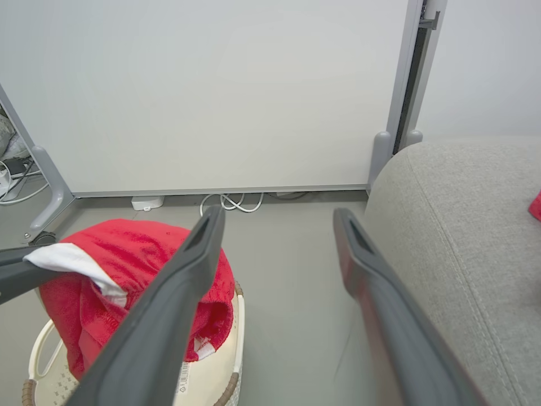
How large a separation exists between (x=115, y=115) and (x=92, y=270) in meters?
0.638

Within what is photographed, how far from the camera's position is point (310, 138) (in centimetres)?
70.9

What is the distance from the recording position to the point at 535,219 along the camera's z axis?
246 millimetres

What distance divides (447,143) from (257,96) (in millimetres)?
421

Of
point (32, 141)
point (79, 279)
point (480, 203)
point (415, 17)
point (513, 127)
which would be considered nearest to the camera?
point (79, 279)

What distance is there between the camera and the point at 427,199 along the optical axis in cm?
32.6

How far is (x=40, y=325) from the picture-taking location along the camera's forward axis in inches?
23.87

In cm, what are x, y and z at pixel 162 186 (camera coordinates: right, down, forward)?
(-32.5, -4.9, 83.7)

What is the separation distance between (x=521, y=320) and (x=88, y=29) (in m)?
0.835

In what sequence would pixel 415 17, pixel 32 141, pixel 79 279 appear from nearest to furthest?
pixel 79 279 < pixel 415 17 < pixel 32 141

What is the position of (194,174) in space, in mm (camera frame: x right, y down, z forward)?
(-218, -83, 803)

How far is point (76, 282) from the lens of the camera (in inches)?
8.55

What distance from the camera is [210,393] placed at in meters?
0.456

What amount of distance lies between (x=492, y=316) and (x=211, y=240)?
23.4 centimetres

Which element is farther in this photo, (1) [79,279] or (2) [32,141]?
(2) [32,141]

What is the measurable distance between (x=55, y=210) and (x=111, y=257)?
805 millimetres

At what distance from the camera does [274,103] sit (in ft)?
2.159

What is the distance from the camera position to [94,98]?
679mm

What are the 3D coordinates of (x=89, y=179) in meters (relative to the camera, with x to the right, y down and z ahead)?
(-0.541, -0.072, 0.835)

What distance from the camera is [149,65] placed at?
2.042ft

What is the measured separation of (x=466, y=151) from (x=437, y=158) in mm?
41

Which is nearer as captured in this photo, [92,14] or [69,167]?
[92,14]

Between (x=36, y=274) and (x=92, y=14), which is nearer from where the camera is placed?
(x=36, y=274)
